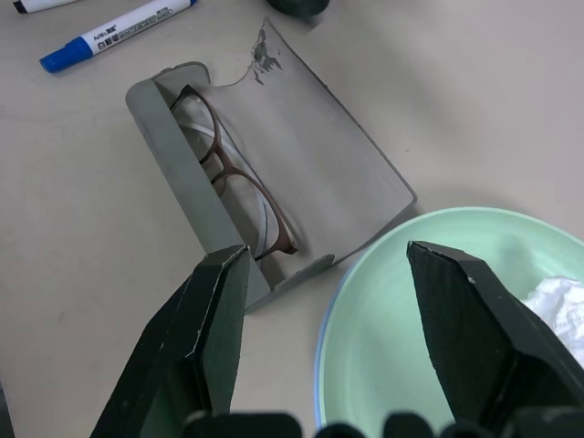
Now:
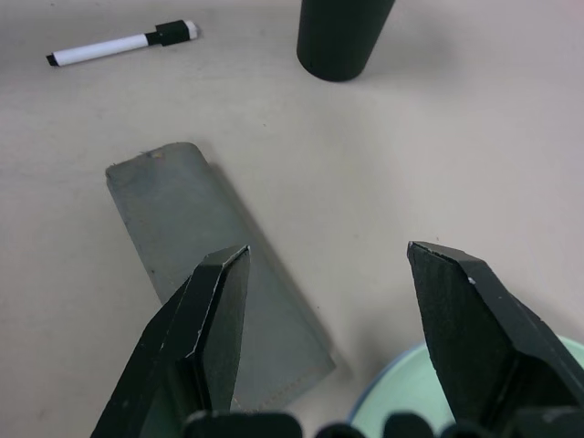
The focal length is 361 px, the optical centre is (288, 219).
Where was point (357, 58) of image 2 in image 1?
out of view
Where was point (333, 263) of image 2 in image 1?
[316, 194]
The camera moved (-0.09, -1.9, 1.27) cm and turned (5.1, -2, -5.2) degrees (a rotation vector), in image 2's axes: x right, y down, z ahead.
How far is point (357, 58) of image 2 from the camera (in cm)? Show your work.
Same point in image 1: out of view, so can't triangulate
Depth ≈ 24.9 cm
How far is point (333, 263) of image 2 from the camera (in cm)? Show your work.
Same point in image 1: (316, 194)
Lens distortion: small
With the camera's turn undone = (316, 194) rotated by (-5.1, 2, 5.2) degrees = (329, 229)
Parallax in y = 229 - 263 = -34 px
Pixels from centre = 229 - 219 = 10 px
Depth = (focal length * move down - pixels from centre * move ahead) / parallax = (361 * (-1.9) - 10 * 1.27) / (-34) = (-685.9 - 12.7) / (-34) = -698.6 / (-34) = 20.5 cm
